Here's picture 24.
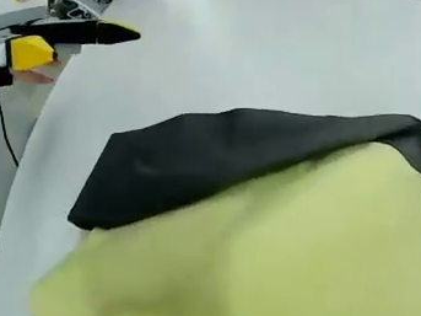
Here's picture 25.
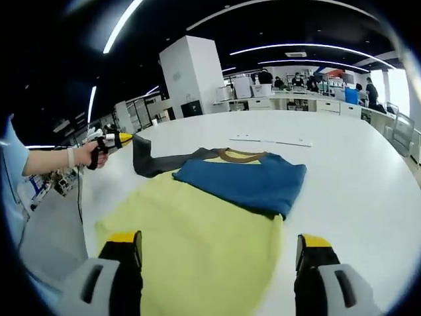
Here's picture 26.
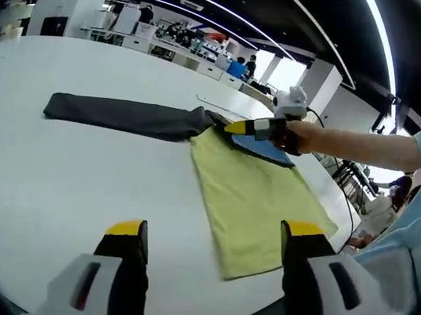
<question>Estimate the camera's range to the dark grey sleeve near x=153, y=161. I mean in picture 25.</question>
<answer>499 mm</answer>
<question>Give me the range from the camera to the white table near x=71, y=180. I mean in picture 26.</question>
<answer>132 mm</answer>
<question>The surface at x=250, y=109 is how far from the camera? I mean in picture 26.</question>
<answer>807 mm</answer>
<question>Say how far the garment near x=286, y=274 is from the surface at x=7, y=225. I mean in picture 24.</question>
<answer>299 mm</answer>
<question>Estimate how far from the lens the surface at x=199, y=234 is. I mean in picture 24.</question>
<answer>148 mm</answer>
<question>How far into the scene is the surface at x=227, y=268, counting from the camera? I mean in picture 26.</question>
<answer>149 mm</answer>
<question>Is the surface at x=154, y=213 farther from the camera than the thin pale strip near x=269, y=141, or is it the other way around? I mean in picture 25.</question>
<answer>The thin pale strip near x=269, y=141</answer>
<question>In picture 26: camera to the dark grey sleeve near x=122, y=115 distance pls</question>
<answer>262 mm</answer>
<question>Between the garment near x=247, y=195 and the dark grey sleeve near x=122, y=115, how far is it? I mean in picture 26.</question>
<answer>260 mm</answer>
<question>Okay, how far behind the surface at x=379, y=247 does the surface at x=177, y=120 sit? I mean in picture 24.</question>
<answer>94 mm</answer>
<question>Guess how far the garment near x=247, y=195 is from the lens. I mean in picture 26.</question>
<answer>265 mm</answer>
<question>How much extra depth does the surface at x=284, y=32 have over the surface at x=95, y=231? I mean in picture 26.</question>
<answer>3245 mm</answer>
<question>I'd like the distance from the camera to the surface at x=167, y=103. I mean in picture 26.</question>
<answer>392 mm</answer>
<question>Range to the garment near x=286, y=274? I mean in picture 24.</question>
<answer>129 mm</answer>
